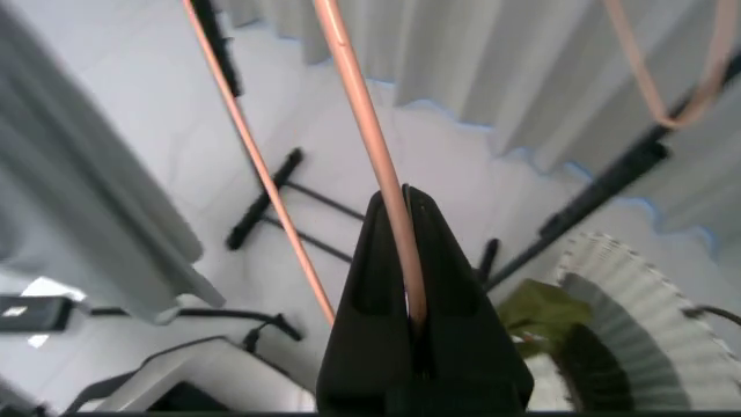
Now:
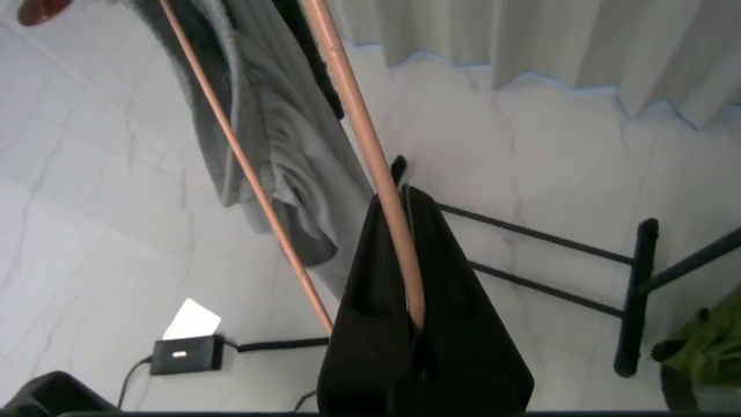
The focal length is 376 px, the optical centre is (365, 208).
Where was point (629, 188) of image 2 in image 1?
[484, 211]
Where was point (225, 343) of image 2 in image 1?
[74, 306]
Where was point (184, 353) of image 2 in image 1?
[22, 310]
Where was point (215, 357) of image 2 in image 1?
[61, 319]
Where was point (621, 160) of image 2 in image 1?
[483, 188]
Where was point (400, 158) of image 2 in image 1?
[297, 150]
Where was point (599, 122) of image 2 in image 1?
[473, 153]
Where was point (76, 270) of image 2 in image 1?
out of view
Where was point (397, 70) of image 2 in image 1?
[314, 69]
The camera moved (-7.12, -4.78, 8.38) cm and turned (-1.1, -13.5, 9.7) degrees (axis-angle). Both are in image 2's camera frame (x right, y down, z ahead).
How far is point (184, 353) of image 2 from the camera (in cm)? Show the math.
In image 1: (22, 310)
Lens distortion: small
With the camera's turn undone = (22, 310) rotated by (1.1, 13.5, -9.7) degrees = (175, 328)
Shift in y = 328 - 353 = -25 px
Pixels from centre = 328 - 208 = 120 px
Depth = (focal length * move down - pixels from centre * move ahead) / shift = (376 * (-4.78) - 120 * 8.38) / (-25) = (-1797.28 - 1005.6) / (-25) = -2802.88 / (-25) = 112.1 cm
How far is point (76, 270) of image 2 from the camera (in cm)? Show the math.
In image 1: out of view, so can't triangulate
Depth: about 140.0 cm
